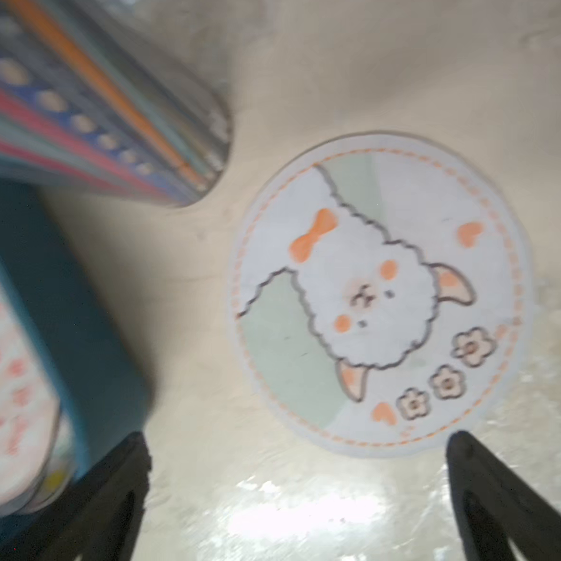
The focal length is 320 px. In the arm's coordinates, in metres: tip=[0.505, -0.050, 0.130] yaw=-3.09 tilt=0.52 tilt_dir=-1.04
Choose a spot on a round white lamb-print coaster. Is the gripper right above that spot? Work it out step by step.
Round white lamb-print coaster: pixel (379, 295)
Spot straight below the gripper: (345, 358)
Offset right in the picture ~ 0.020 m
Offset up in the picture ~ 0.037 m
Picture right, in the arm's axes = (cos(yaw), sin(yaw)) = (cos(-3.09), sin(-3.09)) = (-0.999, -0.052)
Picture up, in the arm's axes = (-sin(yaw), cos(yaw)) = (0.052, -0.999)
Move = offset right * picture right + offset up * picture up = 0.020 * (-0.999, -0.052) + 0.037 * (0.052, -0.999) = (-0.018, -0.038) m
Target = tip + move = (0.505, -0.050) + (-0.018, -0.038) = (0.487, -0.088) m
Distance to move = sqrt((-0.018)**2 + (-0.038)**2) = 0.042 m
Lined up (within 0.02 m)? 0.042 >= 0.02, so no
